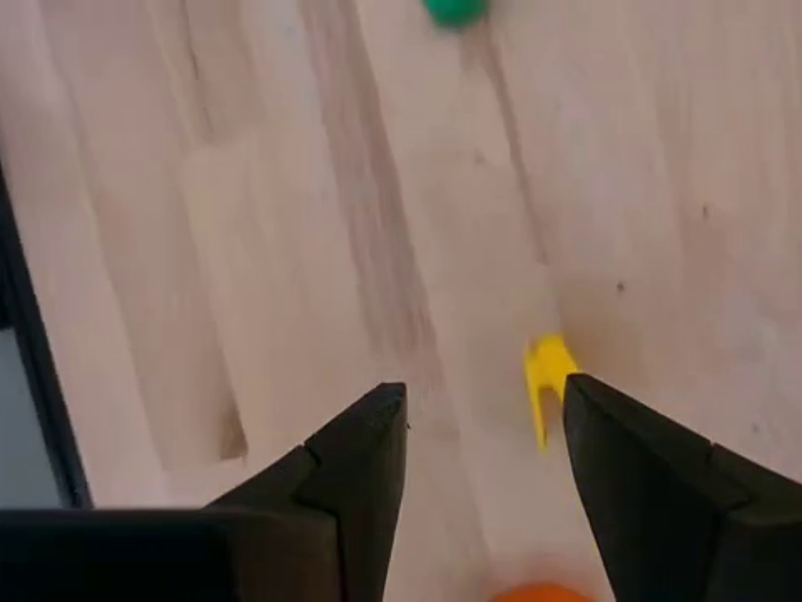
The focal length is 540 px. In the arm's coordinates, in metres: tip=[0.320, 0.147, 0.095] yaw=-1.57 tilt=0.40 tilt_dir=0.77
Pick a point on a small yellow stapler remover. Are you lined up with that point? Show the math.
Small yellow stapler remover: pixel (545, 385)
Going straight down, the gripper lands at: (532, 336)
Gap right in the image: about 0.006 m
Gap up in the image: about -0.015 m
Image right, in the arm's axes = (cos(yaw), sin(yaw)) = (cos(-1.57), sin(-1.57)) = (0.001, -1.000)
Image up, in the arm's axes = (-sin(yaw), cos(yaw)) = (1.000, 0.001)
Move = gap right * image right + gap up * image up = 0.006 * (0.001, -1.000) + (-0.015) * (1.000, 0.001) = (-0.015, -0.006) m
New position = tip + move = (0.320, 0.147) + (-0.015, -0.006) = (0.305, 0.141) m
Length of the move = sqrt((-0.015)^2 + (-0.006)^2) = 0.016 m
Lined up (within 0.02 m)? 0.016 < 0.02, so yes
